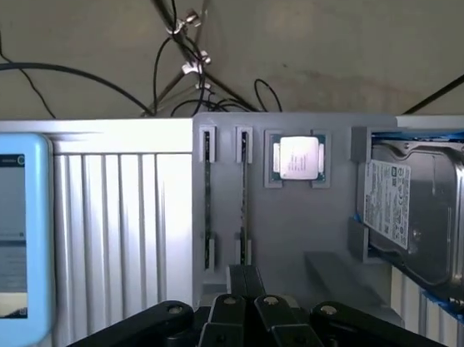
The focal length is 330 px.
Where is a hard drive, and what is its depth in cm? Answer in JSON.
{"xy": [421, 220], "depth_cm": 22.1}
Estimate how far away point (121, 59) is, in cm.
119.8
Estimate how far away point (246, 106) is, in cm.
113.0
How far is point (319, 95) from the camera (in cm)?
117.7
